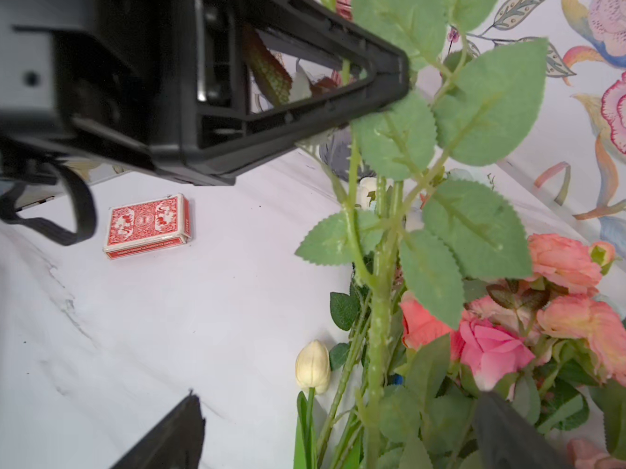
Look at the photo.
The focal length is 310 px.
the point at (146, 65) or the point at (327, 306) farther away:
point at (327, 306)
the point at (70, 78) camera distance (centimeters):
7.2
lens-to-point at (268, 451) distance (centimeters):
28.2
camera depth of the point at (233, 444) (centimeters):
28.7
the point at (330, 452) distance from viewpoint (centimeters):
26.4
